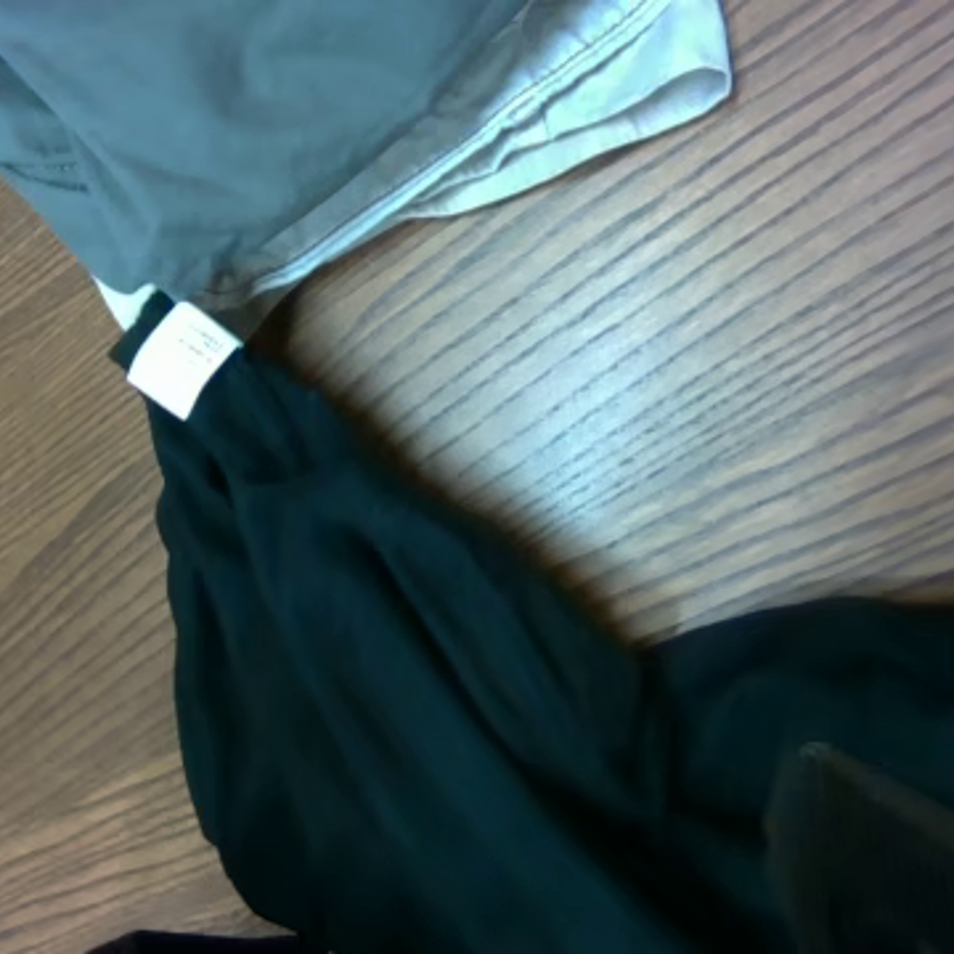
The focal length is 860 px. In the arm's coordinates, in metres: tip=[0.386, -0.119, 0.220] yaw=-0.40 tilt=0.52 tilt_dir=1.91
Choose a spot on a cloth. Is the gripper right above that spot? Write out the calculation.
Cloth: at (483, 780)
Where the gripper would land: (601, 542)
Gap right in the picture ≈ -0.035 m
Gap up in the picture ≈ -0.083 m
Picture right, in the arm's axes = (cos(yaw), sin(yaw)) = (cos(-0.40), sin(-0.40)) = (0.921, -0.389)
Picture up, in the arm's axes = (-sin(yaw), cos(yaw)) = (0.389, 0.921)
Move = gap right × picture right + gap up × picture up = -0.035 × (0.921, -0.389) + (-0.083) × (0.389, 0.921) = (-0.065, -0.063) m
Target = tip + move = (0.386, -0.119) + (-0.065, -0.063) = (0.321, -0.182) m
Length of the move = √((-0.065)² + (-0.063)²) = 0.091 m
Lined up (within 0.02 m)? 0.091 ≥ 0.02, so no
